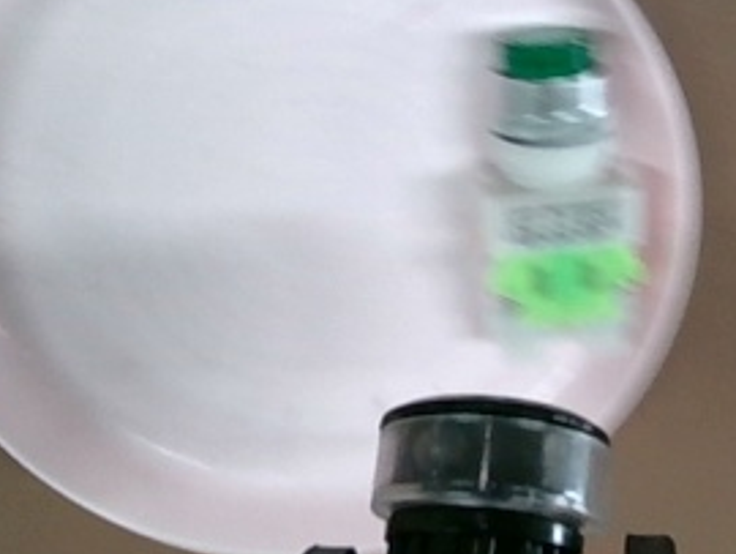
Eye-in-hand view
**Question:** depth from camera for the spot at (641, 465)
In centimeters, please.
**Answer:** 30.4 cm.

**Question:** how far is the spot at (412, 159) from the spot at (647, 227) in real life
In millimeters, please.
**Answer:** 62 mm.

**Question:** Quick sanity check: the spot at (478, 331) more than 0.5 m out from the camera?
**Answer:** No.

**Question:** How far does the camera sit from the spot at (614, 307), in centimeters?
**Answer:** 25.1 cm.

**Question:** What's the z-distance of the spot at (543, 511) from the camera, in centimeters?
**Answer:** 16.3 cm.

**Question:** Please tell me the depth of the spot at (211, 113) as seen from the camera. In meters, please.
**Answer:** 0.260 m.

